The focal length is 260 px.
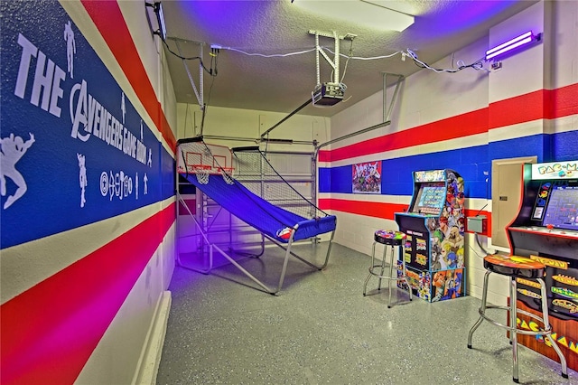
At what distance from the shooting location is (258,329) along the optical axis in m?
2.59

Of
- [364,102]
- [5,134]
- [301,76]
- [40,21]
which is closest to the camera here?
[5,134]

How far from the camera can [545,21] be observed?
2.58 metres

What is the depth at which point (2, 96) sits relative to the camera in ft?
1.63

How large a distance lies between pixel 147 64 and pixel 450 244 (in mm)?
3727

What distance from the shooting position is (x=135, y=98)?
1645mm

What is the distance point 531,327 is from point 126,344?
122 inches

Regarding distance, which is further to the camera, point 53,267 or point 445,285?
point 445,285

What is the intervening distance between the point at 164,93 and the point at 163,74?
0.74 ft

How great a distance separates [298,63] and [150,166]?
8.97 ft

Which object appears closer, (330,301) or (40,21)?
(40,21)

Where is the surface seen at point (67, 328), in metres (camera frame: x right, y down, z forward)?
(-0.64, 0.39, 0.76)

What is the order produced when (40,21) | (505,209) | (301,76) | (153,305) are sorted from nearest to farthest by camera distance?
(40,21), (153,305), (505,209), (301,76)

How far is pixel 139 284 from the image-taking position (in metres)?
1.76

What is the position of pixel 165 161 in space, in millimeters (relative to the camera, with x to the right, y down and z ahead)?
(-1531, -387, 3283)

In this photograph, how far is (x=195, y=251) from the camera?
5.66 metres

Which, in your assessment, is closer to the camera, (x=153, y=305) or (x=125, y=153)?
(x=125, y=153)

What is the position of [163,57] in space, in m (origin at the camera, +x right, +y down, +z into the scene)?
(-1.59, -1.71, 3.35)

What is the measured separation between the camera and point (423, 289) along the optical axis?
3.26 meters

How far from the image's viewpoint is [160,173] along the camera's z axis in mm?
2697

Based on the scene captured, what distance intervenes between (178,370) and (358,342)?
1515 mm

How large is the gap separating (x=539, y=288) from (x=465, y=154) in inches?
71.6

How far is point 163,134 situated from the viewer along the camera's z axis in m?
3.10
